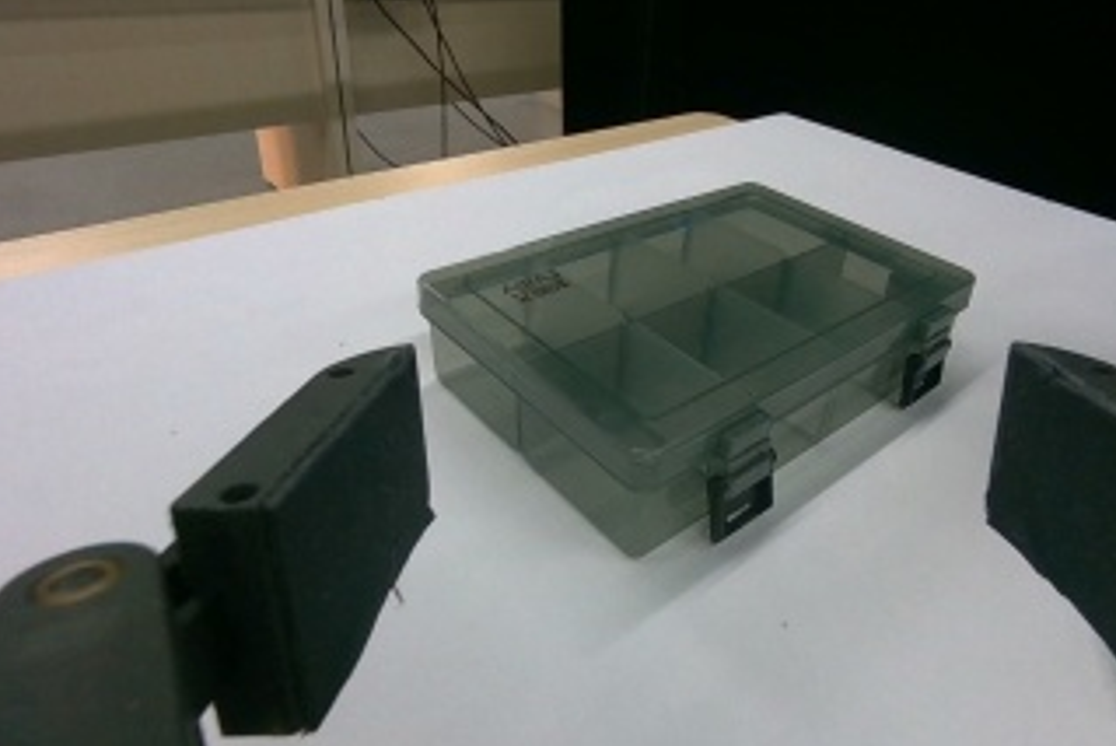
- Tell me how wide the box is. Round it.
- about 20 cm
